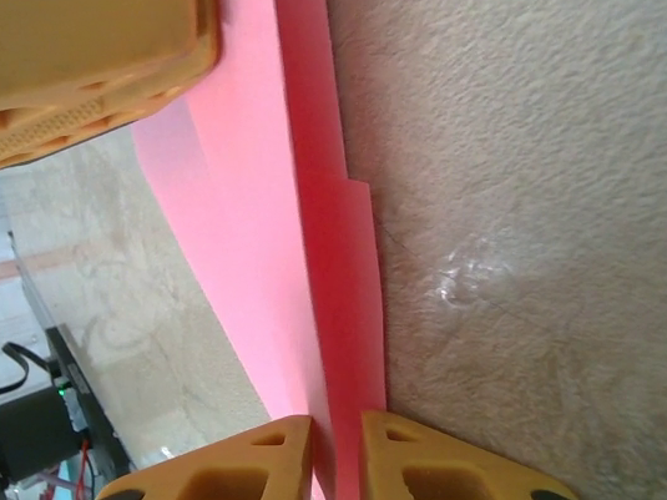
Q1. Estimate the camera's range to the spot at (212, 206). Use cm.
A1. approx. 11.9 centimeters

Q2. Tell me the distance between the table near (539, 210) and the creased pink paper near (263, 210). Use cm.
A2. approx. 5.2 centimeters

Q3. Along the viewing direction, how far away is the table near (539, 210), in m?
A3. approx. 0.057 meters

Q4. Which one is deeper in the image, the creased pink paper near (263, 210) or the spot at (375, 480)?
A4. the creased pink paper near (263, 210)

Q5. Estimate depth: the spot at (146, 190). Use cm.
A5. approx. 16.4 centimeters

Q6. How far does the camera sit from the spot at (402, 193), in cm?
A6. approx. 7.4 centimeters

